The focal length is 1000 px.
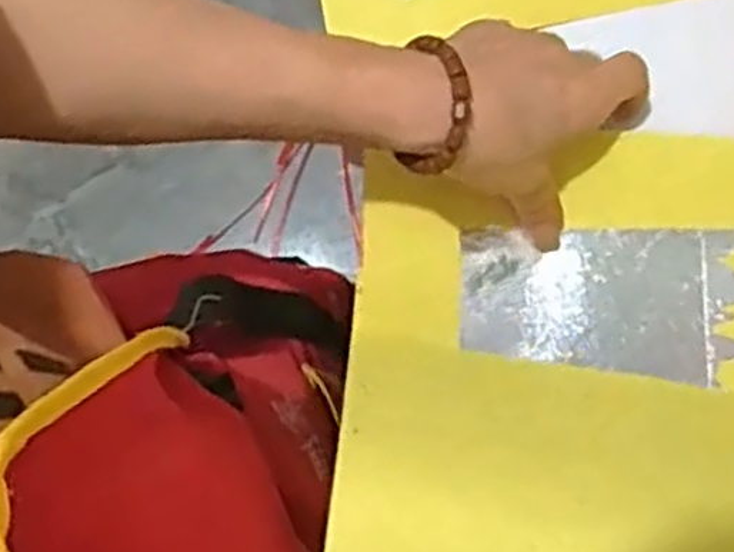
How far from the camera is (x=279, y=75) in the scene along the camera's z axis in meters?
0.368

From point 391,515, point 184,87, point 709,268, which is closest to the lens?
point 391,515

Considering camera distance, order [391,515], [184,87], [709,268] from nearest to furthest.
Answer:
1. [391,515]
2. [184,87]
3. [709,268]

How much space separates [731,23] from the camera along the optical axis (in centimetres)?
48.3

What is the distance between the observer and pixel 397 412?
1.206 ft

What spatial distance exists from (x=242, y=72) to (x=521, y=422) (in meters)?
0.169

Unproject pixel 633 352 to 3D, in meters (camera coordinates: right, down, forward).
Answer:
(0.123, 0.035, 0.458)

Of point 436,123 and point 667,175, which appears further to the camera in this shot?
point 667,175

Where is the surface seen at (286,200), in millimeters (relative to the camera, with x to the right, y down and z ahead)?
(-109, -104, 1381)

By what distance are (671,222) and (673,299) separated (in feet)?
0.119

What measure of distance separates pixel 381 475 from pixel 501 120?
14.6cm

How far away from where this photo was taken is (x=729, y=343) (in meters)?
0.456

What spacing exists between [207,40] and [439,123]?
0.296ft

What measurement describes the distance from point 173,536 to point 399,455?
0.105 metres

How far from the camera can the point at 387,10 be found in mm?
487

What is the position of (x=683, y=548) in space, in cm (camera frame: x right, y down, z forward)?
(10.3, 8.8, 32.5)

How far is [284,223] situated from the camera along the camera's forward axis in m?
1.382

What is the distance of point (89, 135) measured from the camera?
0.373 m

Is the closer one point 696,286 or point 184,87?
point 184,87

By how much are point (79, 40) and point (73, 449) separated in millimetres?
179

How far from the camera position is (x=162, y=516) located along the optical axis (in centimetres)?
25.6

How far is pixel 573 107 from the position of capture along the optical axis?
40.2 centimetres

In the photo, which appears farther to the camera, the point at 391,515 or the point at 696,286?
the point at 696,286
